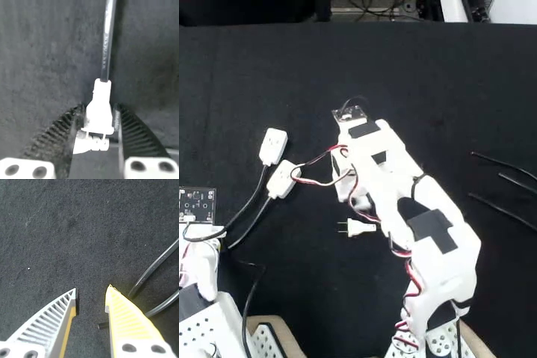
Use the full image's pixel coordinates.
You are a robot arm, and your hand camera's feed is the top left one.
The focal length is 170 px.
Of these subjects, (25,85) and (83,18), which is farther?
(25,85)

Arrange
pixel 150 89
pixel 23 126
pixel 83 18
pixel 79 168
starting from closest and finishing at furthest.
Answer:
1. pixel 83 18
2. pixel 150 89
3. pixel 23 126
4. pixel 79 168

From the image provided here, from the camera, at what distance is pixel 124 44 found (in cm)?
9.4

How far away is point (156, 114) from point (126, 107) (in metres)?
0.023

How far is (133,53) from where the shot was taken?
9.7cm

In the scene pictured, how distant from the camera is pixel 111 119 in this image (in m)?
0.119

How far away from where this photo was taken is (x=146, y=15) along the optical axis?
3.34 inches

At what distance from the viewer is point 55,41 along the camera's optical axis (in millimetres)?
96

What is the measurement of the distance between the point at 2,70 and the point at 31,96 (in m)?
0.025

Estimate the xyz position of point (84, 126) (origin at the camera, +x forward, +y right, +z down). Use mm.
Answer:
(125, -3, 27)

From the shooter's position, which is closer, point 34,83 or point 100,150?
point 34,83

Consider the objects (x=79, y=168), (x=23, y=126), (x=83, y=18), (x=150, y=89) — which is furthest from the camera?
(x=79, y=168)

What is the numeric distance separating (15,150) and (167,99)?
136 millimetres

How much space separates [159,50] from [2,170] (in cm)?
9.8

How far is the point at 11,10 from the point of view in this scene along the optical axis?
8.9 cm

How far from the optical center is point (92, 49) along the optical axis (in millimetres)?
97

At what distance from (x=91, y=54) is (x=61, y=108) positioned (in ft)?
0.158

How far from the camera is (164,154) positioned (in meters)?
0.082

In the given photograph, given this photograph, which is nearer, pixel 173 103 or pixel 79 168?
pixel 173 103

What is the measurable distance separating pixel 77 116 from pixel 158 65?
0.060 meters

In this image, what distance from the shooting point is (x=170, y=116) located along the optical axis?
0.122 metres

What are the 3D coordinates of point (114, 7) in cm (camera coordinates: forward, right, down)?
(8.2, 1.2, -4.0)

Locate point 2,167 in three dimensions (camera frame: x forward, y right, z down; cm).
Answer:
(7.6, -3.8, 3.4)
